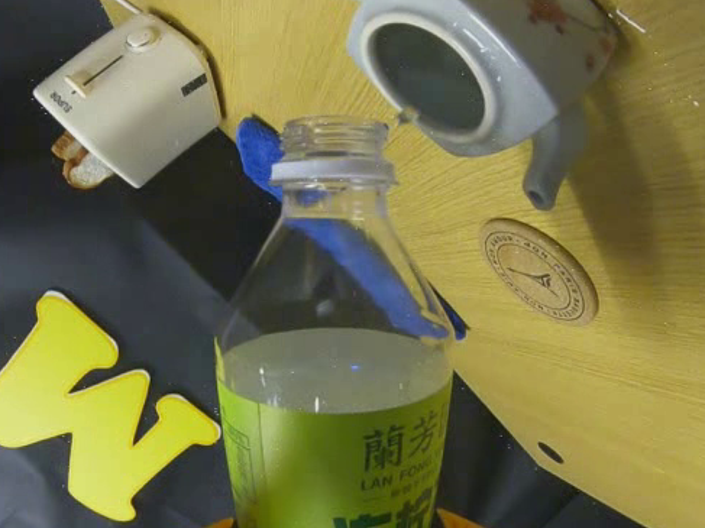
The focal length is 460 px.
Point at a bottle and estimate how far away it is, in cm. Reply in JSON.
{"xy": [336, 440], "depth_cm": 9.1}
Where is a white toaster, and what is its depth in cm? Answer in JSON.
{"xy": [131, 100], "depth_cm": 31.6}
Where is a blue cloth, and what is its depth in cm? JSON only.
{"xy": [342, 245], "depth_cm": 9.9}
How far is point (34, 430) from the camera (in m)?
0.55
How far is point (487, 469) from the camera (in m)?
0.72
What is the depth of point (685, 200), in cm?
14.6
